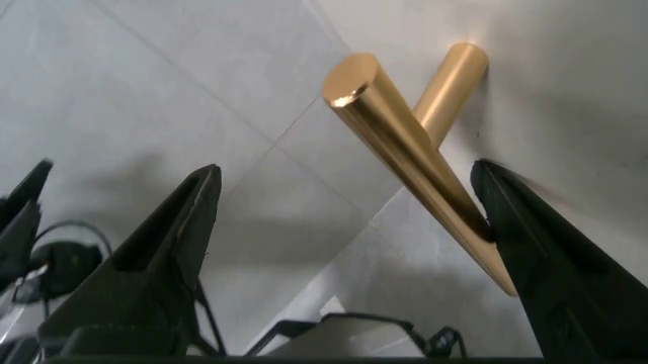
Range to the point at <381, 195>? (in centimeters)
85.9 centimeters
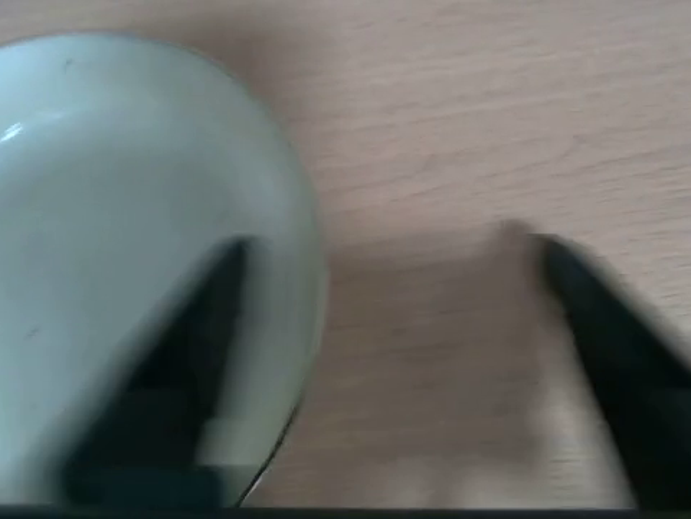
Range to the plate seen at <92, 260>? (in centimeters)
16.0 centimeters
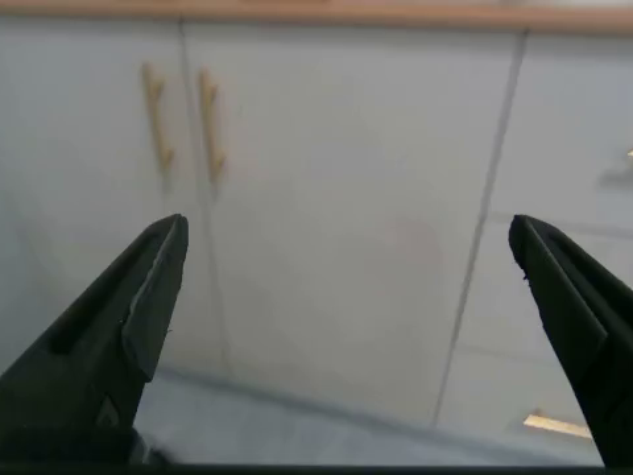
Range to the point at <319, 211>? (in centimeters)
65.8 centimeters
